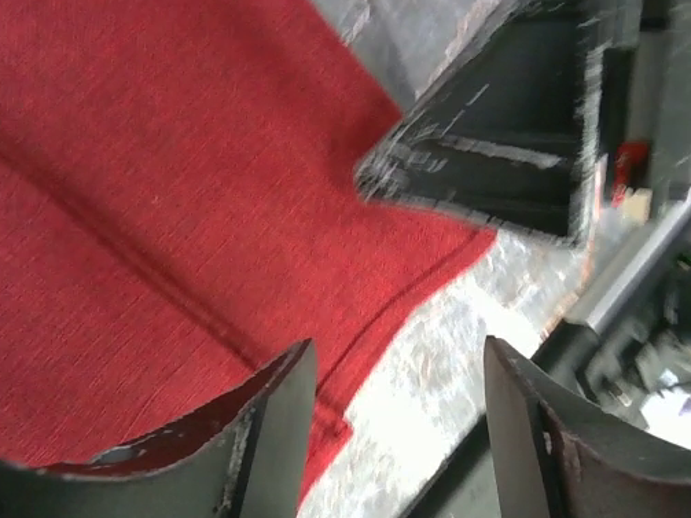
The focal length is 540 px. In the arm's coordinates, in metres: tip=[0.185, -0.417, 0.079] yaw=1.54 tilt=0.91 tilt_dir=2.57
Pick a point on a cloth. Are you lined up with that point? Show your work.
Cloth: pixel (166, 118)
Where the gripper would land if lowered straight down: (303, 317)
Gap right in the picture ~ -0.045 m
Gap up in the picture ~ 0.068 m
Picture right, in the arm's axes = (cos(yaw), sin(yaw)) = (cos(1.54), sin(1.54)) = (0.031, 1.000)
Picture up, in the arm's axes = (-sin(yaw), cos(yaw)) = (-1.000, 0.031)
Move = gap right * picture right + gap up * picture up = -0.045 * (0.031, 1.000) + 0.068 * (-1.000, 0.031) = (-0.069, -0.043) m
Goal = tip + move = (0.185, -0.417) + (-0.069, -0.043) = (0.116, -0.460) m
Distance to move = sqrt((-0.069)**2 + (-0.043)**2) = 0.081 m
Lined up (within 0.02 m)? 0.081 >= 0.02, so no
